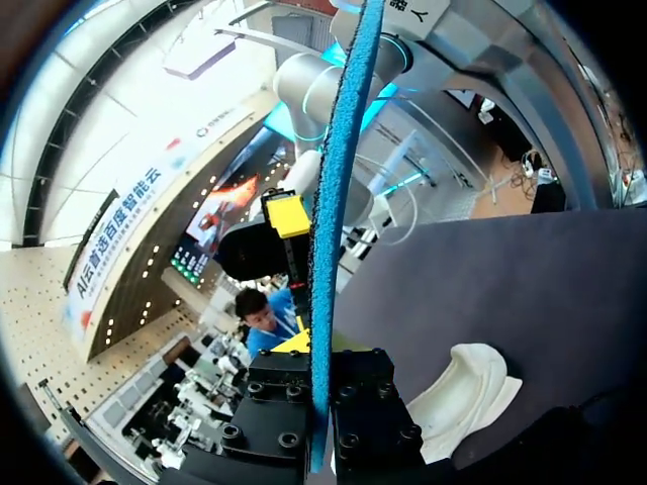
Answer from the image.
Which one is more in the foreground, the surface at <395, 376> or the surface at <197, 330>? the surface at <395, 376>
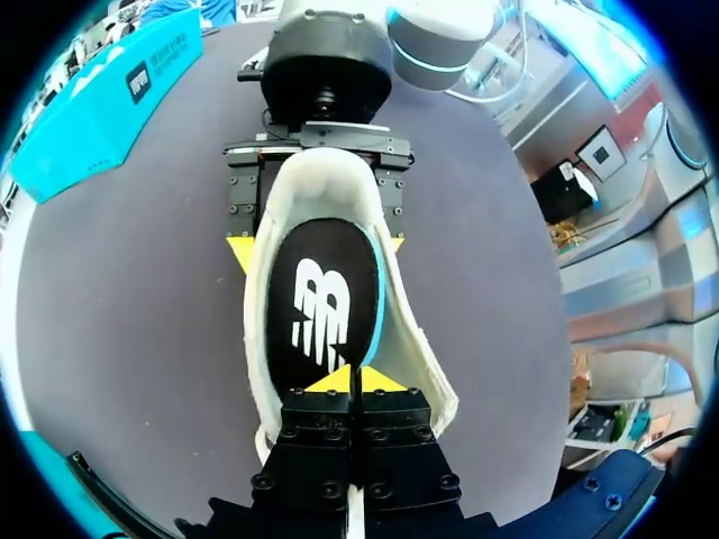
Which one is more in the foreground, the surface at <188, 206> or the black insole at <324, 309>? the black insole at <324, 309>
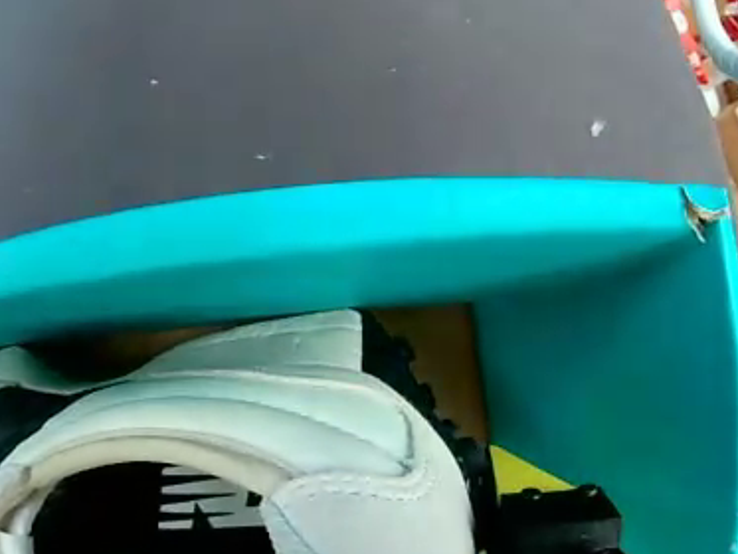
Which one is more in the foreground, the surface at <560, 20> or the surface at <169, 141>? the surface at <169, 141>
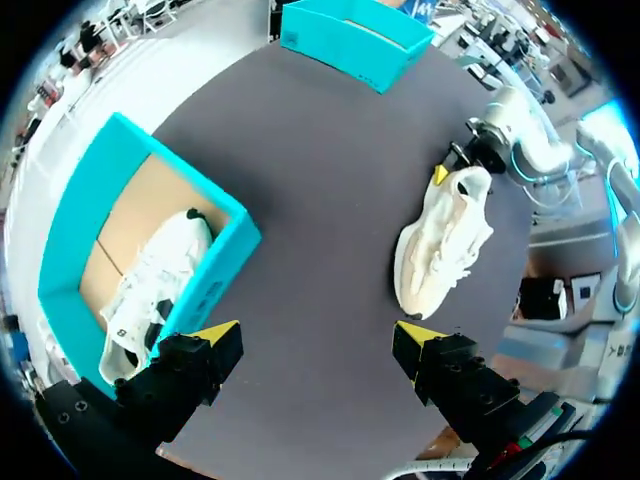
Which one is more in the foreground, the surface at <279, 127> or the shoe at <445, 245>? the shoe at <445, 245>
